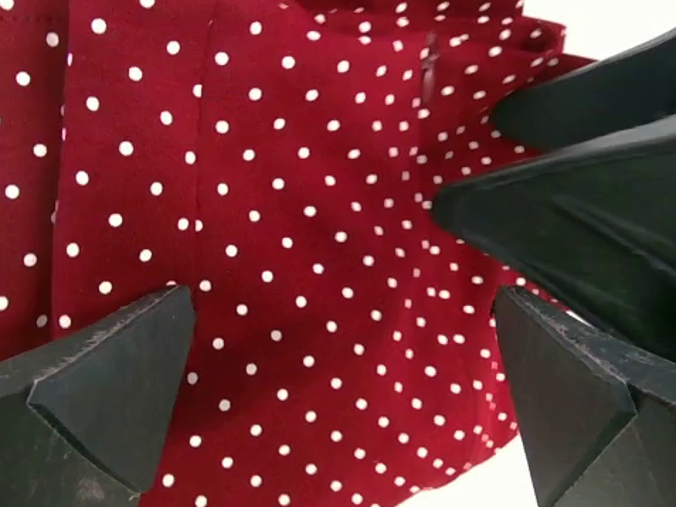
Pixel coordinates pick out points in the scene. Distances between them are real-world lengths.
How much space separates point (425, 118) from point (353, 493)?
131mm

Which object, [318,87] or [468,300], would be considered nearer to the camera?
[318,87]

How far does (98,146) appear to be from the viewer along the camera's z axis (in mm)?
139

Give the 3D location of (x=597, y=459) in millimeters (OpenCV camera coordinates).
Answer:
(41, 33, 87)

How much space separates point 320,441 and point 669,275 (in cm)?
11.3

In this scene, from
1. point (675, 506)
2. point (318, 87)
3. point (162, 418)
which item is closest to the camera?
point (675, 506)

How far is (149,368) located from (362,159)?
0.302 feet

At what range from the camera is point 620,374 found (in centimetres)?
8.3

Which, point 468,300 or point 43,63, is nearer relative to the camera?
point 43,63

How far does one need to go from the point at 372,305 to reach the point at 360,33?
90 mm

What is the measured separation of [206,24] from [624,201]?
0.119 meters

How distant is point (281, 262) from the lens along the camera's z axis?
0.169 m

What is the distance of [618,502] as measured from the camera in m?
0.080

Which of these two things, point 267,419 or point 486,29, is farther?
point 486,29

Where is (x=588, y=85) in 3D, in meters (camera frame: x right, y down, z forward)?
(0.098, -0.065, 0.208)

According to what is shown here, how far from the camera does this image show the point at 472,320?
200 mm

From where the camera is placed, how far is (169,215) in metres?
0.150

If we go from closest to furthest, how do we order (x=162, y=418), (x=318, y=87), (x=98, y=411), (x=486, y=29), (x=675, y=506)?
(x=675, y=506)
(x=98, y=411)
(x=162, y=418)
(x=318, y=87)
(x=486, y=29)

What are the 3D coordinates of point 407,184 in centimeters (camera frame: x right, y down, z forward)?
(2.4, -2.4, 19.3)

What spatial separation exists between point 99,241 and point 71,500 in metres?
0.068

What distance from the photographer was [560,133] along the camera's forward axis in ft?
0.715

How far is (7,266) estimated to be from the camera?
0.140 m

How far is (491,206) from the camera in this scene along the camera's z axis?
15.5 cm
